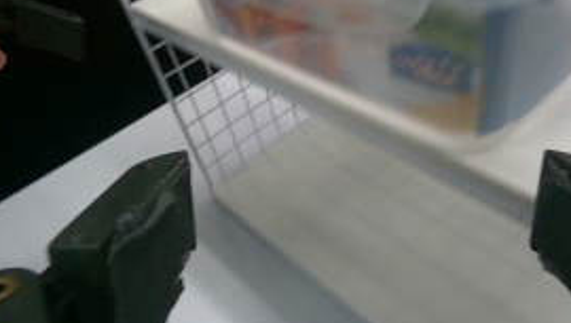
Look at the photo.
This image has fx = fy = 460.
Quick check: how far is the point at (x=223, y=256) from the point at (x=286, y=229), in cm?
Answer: About 6.3 centimeters.
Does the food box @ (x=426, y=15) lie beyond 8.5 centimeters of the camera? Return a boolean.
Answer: True
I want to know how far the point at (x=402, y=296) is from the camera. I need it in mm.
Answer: About 323 millimeters.
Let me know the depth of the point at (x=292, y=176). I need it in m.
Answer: About 0.442 meters.
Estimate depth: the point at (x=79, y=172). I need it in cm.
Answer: About 55.6 centimeters.
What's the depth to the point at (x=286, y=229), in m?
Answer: About 0.396 meters.
